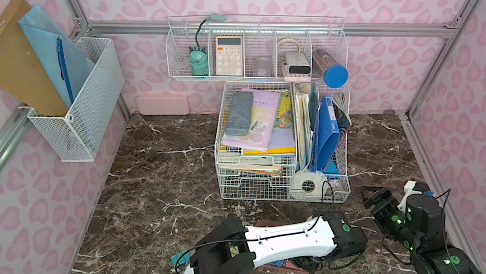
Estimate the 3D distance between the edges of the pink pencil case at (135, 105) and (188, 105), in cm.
21.6
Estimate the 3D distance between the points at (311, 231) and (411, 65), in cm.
84.7
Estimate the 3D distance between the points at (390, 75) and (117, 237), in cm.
110.5
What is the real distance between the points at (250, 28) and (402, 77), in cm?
61.7
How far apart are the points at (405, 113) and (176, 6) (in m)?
0.988
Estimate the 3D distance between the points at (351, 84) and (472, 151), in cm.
45.7
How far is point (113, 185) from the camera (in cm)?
102.2
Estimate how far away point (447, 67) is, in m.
1.051
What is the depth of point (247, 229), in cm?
51.5
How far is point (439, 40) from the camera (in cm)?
102.2
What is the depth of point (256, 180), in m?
1.022
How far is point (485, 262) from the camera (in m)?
0.891
